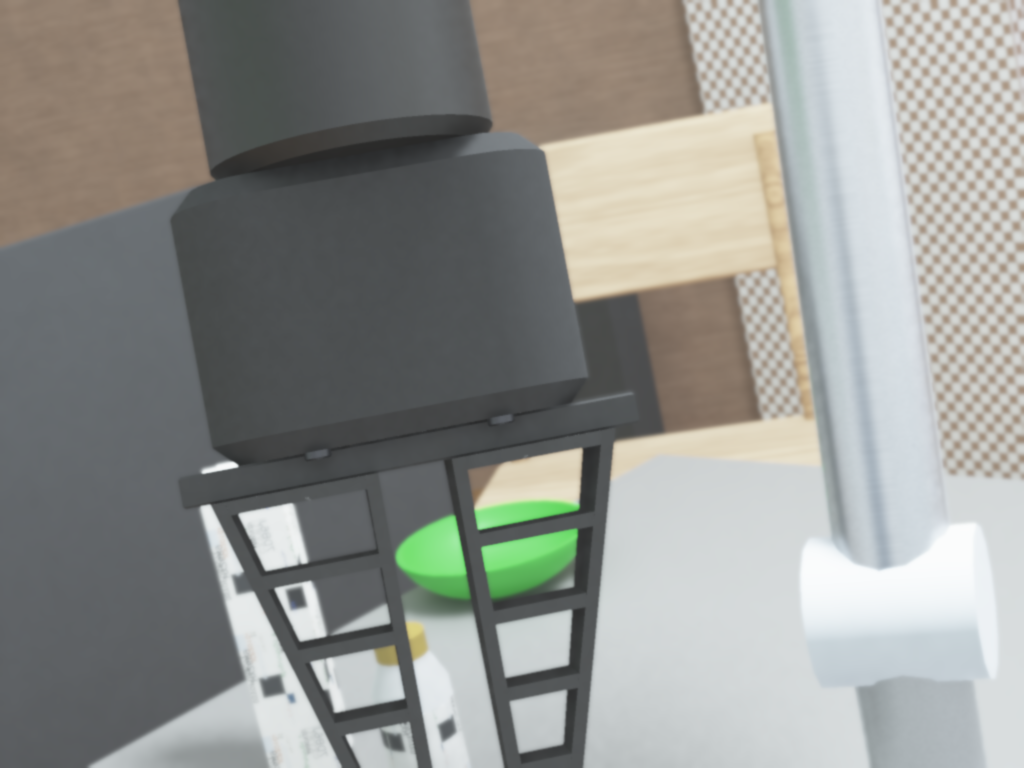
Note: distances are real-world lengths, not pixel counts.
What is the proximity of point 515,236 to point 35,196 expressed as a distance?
3699mm

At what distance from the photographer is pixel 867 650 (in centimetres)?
77.9

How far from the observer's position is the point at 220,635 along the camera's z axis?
160.9 cm

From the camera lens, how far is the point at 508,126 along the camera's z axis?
3.642 metres

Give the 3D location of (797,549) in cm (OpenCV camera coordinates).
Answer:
(20.1, 11.7, 130.6)

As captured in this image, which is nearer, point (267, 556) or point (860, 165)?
point (860, 165)

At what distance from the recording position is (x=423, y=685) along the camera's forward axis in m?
1.019

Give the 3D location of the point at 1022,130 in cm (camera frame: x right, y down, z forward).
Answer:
(82.5, -40.9, 299.4)

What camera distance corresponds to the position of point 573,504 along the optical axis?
1393 mm

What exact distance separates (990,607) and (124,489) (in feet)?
2.962

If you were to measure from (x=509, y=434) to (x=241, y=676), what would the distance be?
1.328 meters

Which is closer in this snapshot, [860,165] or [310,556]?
[860,165]

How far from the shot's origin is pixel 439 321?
33.6 centimetres

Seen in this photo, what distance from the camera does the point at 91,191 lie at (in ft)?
12.646

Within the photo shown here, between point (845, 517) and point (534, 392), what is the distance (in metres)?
0.471

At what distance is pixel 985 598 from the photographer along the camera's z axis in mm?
792

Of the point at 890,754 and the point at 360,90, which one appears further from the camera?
the point at 890,754

